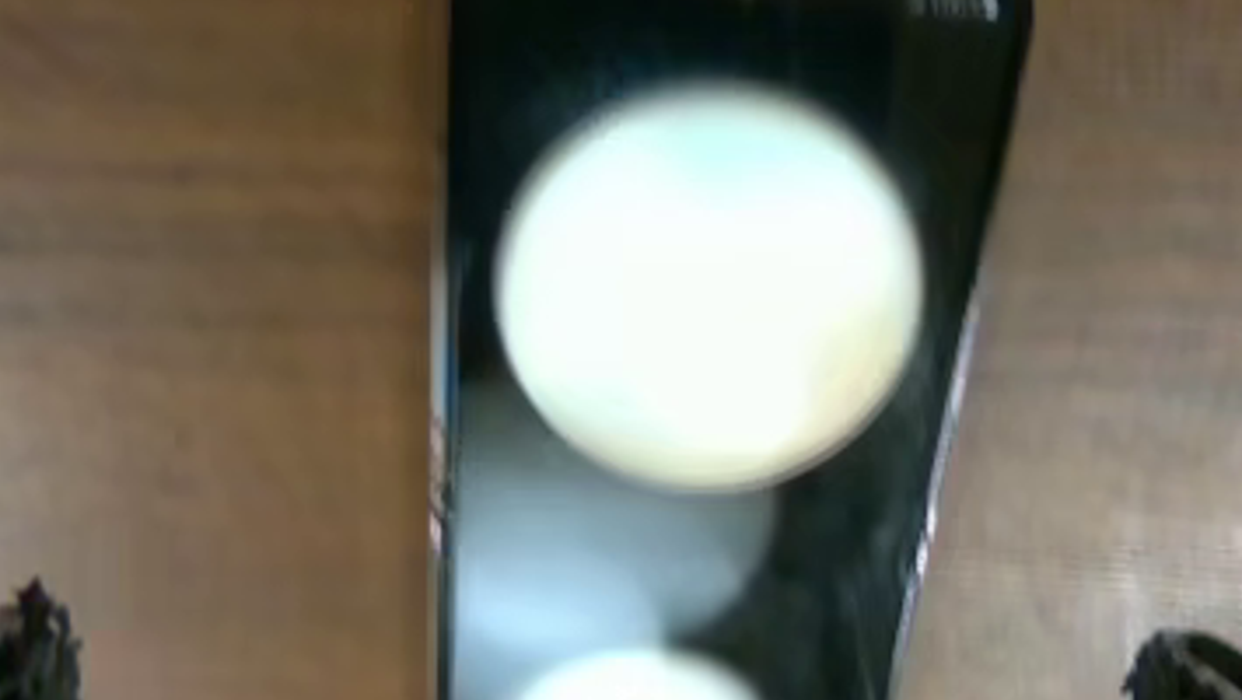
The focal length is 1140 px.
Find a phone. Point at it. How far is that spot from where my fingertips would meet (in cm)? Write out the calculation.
Where the fingertips would meet: at (613, 684), depth ~ 9.5 cm
Phone: at (736, 89), depth ~ 14.1 cm
Ahead = object depth - fingertip depth = 14.1 - 9.5 = 4.6 cm
Right of the fingertips ~ 1.5 cm
Down from the fingertips ~ -5.8 cm
Distance = sqrt(ahead**2 + right**2 + down**2) = sqrt(4.6**2 + 1.5**2 + (-5.8)**2) = 7.6 cm
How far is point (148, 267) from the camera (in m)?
0.157
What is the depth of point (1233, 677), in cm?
8.5
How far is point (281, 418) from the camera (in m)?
0.165
